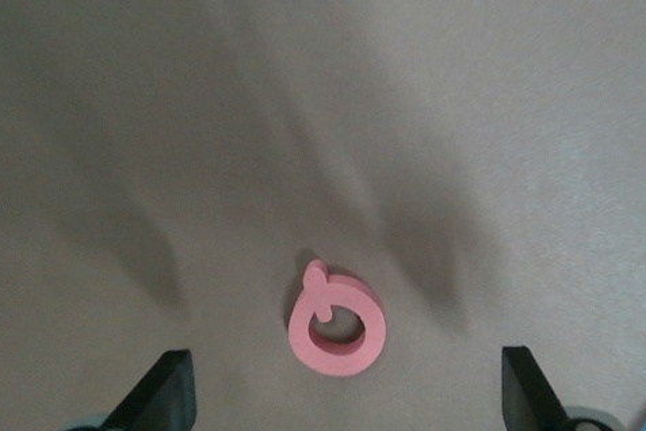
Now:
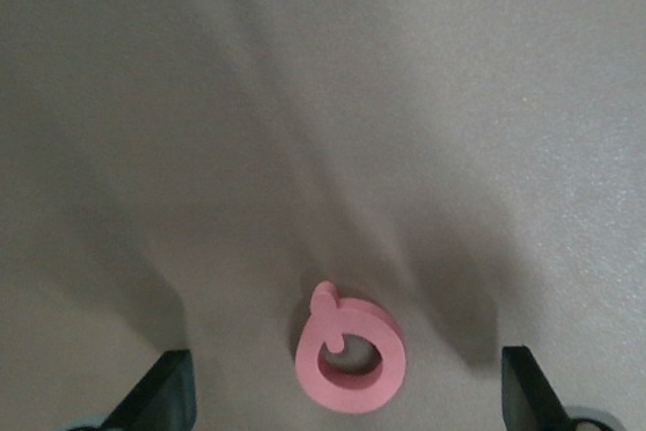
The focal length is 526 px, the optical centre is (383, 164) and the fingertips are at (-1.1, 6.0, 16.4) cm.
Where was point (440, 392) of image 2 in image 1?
[416, 359]
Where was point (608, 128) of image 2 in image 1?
[565, 127]
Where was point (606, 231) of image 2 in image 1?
[563, 220]
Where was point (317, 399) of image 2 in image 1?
[307, 363]
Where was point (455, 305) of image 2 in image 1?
[431, 282]
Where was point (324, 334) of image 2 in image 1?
[314, 305]
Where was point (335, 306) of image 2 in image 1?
[325, 282]
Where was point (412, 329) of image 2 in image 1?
[392, 302]
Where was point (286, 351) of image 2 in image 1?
[280, 321]
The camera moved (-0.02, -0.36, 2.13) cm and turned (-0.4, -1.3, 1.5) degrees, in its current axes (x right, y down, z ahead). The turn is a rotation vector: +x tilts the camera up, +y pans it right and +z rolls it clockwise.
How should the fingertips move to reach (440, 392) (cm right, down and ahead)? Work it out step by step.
Match in image 1: (416, 359)
Lens distortion: small
With the camera's turn undone = (416, 359) rotated by (0.4, 1.3, -1.5) degrees = (433, 354)
Parallax in y = 354 - 392 = -38 px
Pixels from centre = 354 - 164 = 190 px
Depth = (focal length * move down - pixels from centre * move ahead) / parallax = (526 * (-0.36) - 190 * 2.13) / (-38) = (-189.36 - 404.7) / (-38) = -594.06 / (-38) = 15.6 cm
Right of the camera = (x - centre x) * depth / focal length = (440 - 383) * 15.6 / 526 = 1.7 cm
Down from the camera = (y - centre y) * depth / focal length = (392 - 164) * 15.6 / 526 = 6.8 cm
Offset = (right, down, depth) - fingertips = (1.7, 6.8, 15.6) - (-1.1, 6.0, 16.4) = (2.8, 0.8, -0.8) cm
Is that point where the fingertips would close? maybe
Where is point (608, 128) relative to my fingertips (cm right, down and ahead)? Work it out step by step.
Match in image 1: (565, 127)
Lens distortion: small
With the camera's turn undone = (565, 127) rotated by (0.4, 1.3, -1.5) degrees = (577, 118)
Parallax in x = 577 - 608 = -31 px
Pixels from centre = 577 - 383 = 194 px
Depth = (focal length * move right - pixels from centre * move ahead) / parallax = (526 * (-0.02) - 194 * 2.13) / (-31) = (-10.52 - 413.22) / (-31) = -423.74 / (-31) = 13.7 cm
Right of the camera = (x - centre x) * depth / focal length = (608 - 383) * 13.7 / 526 = 5.9 cm
Down from the camera = (y - centre y) * depth / focal length = (128 - 164) * 13.7 / 526 = -0.9 cm
Offset = (right, down, depth) - fingertips = (5.9, -0.9, 13.7) - (-1.1, 6.0, 16.4) = (7.0, -6.9, -2.7) cm
Is that point where the fingertips would close? no
